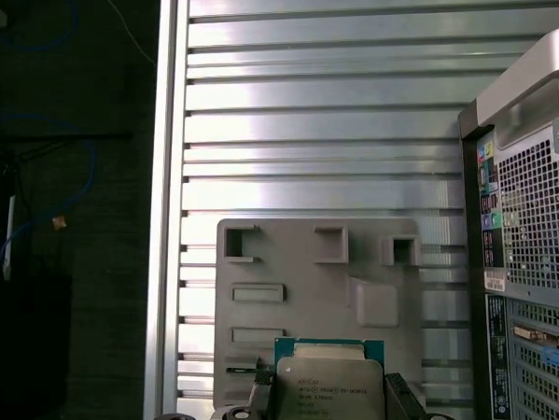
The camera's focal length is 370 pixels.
Prompt: camera distance: the point at x=46, y=134 less than the cpu located at x=330, y=385? Return a boolean.
Response: false

Prompt: Of the two, the point at x=359, y=360 and the point at x=130, y=276, which one is farther back?
Response: the point at x=130, y=276

Prompt: Can you tell how far the point at x=61, y=27 is from the camera? Roughly is fine. Spell it out.
Response: one hundred forty-two centimetres

Prompt: Estimate how far the cpu located at x=330, y=385 lies from the point at x=46, y=134 in the physical scene. Roughly is fine. Spell it out.
Response: one hundred fifty-seven centimetres

Prompt: For this image, determine the depth of the point at x=121, y=211. Roughly is fine. Spell it out.
Response: one hundred thirty-three centimetres

Prompt: Is it the case that the point at x=27, y=85 is closer to the camera than the point at x=372, y=175? Return a boolean.
Response: false

